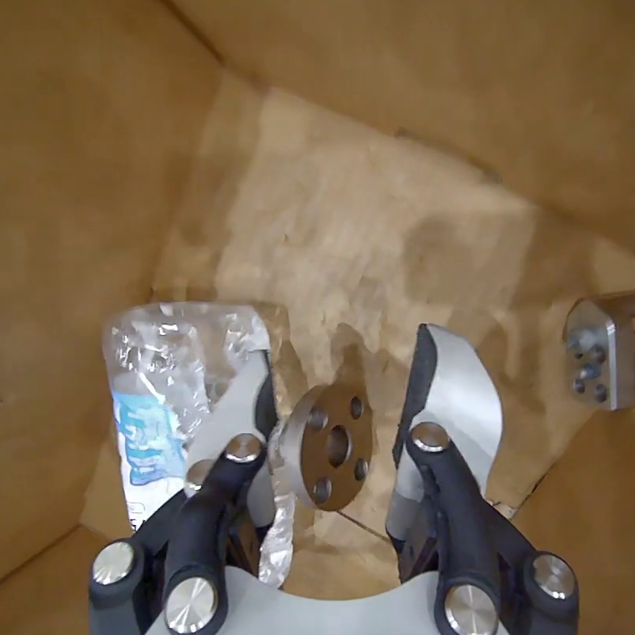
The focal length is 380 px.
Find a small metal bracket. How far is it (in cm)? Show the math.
Position in the image: (609, 357)
Endpoints: (586, 403), (625, 293)
Size in the image = sqrt((625 - 586)^2 + (403 - 293)^2) = 117 px
Actual size: about 4.6 cm
Distance from the camera = focal length * actual size / size in the image = 380 * 4.6 / 117 = 14.9 cm
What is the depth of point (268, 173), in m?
0.176
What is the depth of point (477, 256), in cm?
16.5
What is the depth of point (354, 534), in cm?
20.5
